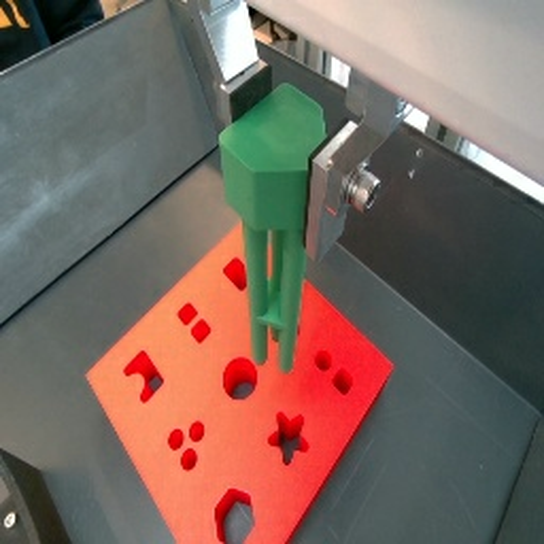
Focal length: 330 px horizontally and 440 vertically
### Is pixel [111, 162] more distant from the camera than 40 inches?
Nope.

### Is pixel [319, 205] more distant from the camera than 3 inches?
Yep.

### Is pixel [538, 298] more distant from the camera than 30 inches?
Nope.

